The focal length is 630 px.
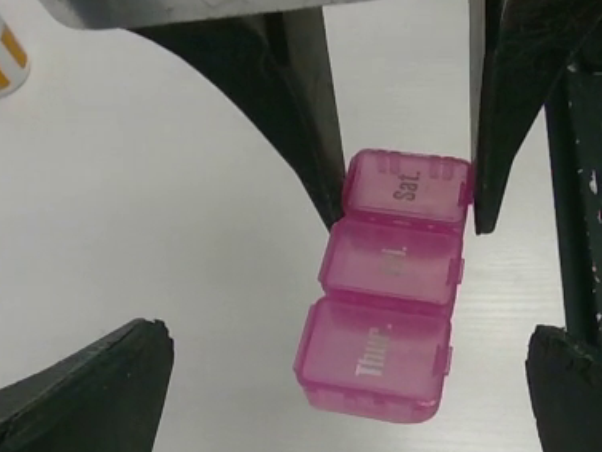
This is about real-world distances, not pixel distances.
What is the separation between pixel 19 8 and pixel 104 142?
145 millimetres

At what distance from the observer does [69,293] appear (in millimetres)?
393

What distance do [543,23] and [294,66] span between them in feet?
0.177

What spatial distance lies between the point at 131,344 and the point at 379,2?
0.404 meters

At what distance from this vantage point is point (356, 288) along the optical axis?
175 mm

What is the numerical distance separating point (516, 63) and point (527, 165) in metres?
0.288

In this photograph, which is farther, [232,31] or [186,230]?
[186,230]

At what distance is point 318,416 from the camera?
34.6 centimetres

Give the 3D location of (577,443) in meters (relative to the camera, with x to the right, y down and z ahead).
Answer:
(0.051, 0.040, 0.110)

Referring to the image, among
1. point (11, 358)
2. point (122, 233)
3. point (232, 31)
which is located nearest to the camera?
point (232, 31)

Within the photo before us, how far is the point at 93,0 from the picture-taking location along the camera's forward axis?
0.064 meters

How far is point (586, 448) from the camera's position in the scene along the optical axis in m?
0.106

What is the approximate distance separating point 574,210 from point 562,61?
0.286m

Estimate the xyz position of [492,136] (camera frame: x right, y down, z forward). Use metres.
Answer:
(0.049, -0.023, 0.158)

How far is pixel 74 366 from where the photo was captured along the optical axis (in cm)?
11.5

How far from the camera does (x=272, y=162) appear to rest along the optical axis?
16.59 inches

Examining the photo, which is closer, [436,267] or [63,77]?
[436,267]

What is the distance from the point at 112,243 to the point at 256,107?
0.276 metres

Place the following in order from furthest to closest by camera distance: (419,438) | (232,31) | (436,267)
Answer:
1. (419,438)
2. (436,267)
3. (232,31)

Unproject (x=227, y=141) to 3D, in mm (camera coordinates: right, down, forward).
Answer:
(-48, -56, 431)

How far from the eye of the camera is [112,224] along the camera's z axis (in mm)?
411

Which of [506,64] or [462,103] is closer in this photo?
[506,64]

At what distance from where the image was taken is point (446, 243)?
18.2 cm
